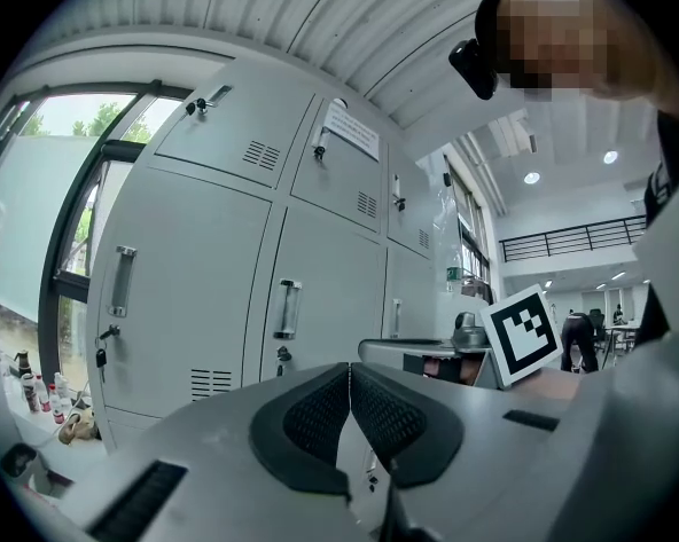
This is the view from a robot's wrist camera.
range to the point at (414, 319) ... 0.514 m
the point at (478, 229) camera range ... 4.406 m
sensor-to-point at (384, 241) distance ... 0.480 m
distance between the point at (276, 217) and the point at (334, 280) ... 0.174 m
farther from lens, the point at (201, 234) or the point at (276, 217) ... the point at (276, 217)
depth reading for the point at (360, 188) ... 0.458 m
